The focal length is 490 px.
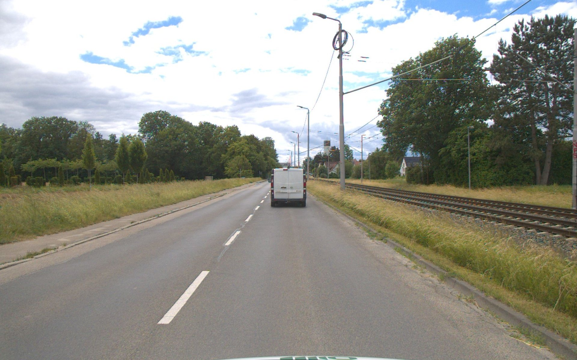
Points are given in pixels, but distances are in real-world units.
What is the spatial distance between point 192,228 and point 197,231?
103 centimetres

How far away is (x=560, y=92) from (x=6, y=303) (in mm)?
47919

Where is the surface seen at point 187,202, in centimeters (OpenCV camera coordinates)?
(-645, 147, 2949)

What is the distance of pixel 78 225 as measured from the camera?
15.1 m

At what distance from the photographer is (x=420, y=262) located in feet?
29.3

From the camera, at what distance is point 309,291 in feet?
21.6

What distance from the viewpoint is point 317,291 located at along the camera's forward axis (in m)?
6.56

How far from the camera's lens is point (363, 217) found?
16792 mm

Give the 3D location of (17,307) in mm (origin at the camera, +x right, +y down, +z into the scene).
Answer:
(-3360, 1518, 5920)

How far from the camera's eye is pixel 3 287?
7.12m

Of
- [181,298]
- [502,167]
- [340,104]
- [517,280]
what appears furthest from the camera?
[502,167]

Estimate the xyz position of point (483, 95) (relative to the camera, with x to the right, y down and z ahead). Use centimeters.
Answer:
(1989, -807, 5056)

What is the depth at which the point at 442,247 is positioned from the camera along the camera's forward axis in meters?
9.49

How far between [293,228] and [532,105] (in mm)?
39231

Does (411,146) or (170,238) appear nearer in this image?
(170,238)

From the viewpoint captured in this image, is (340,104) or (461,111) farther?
(461,111)

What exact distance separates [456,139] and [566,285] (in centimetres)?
5139

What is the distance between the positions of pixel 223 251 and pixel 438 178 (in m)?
57.1

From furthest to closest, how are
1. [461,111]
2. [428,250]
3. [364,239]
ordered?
[461,111], [364,239], [428,250]

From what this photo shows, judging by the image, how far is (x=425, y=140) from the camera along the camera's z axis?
62463mm

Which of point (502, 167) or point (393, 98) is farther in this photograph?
point (393, 98)

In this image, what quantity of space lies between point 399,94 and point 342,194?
44971 mm

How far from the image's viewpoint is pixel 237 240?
1178 cm
